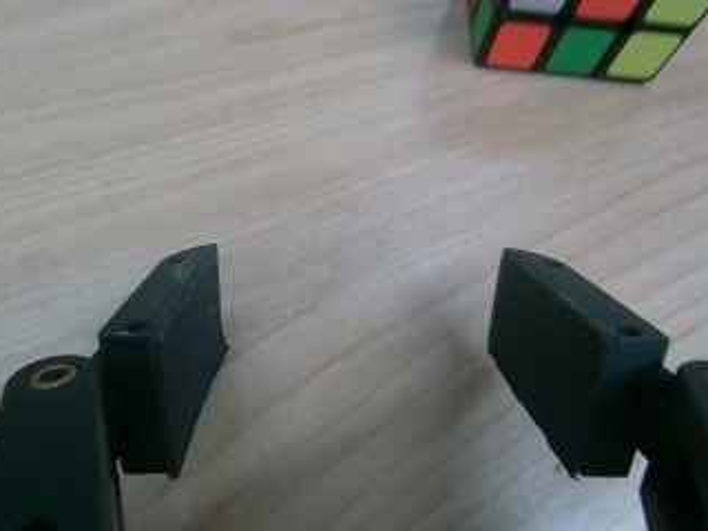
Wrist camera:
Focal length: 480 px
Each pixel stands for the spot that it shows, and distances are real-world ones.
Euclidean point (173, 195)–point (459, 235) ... 2.9 inches
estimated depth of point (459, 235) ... 4.9 inches
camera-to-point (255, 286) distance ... 4.4 inches
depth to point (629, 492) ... 4.0 inches
